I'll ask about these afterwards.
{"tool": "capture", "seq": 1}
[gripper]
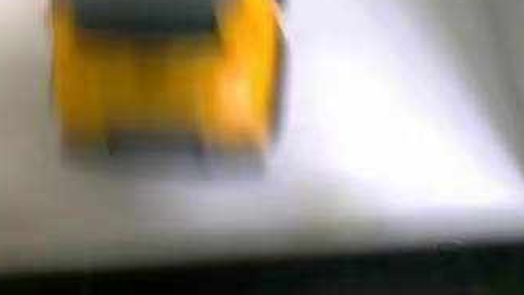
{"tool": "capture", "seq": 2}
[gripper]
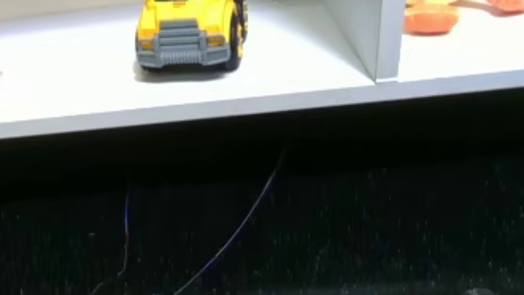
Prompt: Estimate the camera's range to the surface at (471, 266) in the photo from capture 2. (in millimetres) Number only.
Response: 319

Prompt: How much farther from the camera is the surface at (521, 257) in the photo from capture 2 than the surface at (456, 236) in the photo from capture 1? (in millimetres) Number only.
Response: 170

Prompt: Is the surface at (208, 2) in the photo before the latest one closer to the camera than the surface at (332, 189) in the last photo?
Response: Yep.

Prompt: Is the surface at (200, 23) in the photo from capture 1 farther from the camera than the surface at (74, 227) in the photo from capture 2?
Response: Nope.

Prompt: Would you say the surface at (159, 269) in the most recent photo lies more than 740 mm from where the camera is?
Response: Nope.

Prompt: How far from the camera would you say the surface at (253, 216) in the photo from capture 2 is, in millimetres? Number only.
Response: 361

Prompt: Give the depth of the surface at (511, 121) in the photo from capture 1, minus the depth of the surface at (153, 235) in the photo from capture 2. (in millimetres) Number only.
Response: -182

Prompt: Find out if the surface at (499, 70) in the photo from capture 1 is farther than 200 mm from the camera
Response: Nope.

